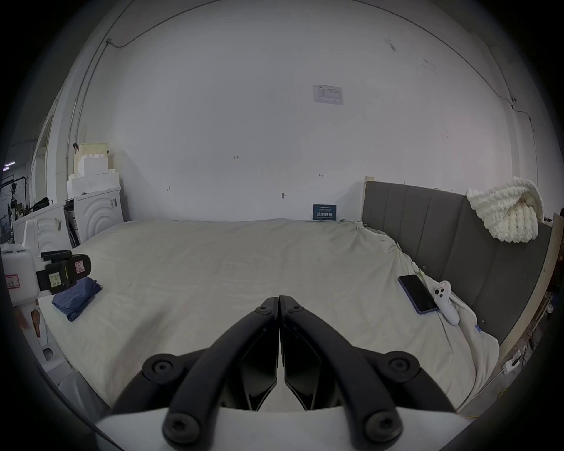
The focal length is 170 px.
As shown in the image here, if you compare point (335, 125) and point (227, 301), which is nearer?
point (227, 301)

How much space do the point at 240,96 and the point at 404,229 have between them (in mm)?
1347

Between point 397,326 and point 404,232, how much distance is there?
46.0cm

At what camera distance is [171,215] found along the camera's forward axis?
4.122 ft

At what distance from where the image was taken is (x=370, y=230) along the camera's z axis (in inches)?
32.77

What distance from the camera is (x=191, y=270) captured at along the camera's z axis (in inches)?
20.49

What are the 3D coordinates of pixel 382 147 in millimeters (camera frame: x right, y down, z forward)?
(768, -601, 1044)

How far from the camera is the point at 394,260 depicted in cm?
53.6

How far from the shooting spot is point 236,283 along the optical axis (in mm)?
474

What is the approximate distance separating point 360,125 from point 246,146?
0.865 metres

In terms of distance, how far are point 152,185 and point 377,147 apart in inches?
75.41

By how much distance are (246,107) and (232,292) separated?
1200mm

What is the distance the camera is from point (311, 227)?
1.001 metres

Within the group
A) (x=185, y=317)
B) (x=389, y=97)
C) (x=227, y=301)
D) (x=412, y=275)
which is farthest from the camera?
(x=389, y=97)

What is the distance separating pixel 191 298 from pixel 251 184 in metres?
0.925

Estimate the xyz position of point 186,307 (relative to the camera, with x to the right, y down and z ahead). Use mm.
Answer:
(-250, 214, 357)

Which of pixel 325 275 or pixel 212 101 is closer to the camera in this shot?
pixel 325 275

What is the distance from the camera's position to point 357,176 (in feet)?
3.676

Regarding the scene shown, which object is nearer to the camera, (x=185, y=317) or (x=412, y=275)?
(x=185, y=317)

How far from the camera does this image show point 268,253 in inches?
26.18

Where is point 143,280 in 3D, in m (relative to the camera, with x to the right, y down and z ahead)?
(-0.474, 0.186, 0.422)

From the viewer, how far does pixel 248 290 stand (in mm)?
450

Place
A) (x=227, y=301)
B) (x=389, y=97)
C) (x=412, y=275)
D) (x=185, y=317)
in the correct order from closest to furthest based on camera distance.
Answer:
(x=185, y=317), (x=227, y=301), (x=412, y=275), (x=389, y=97)
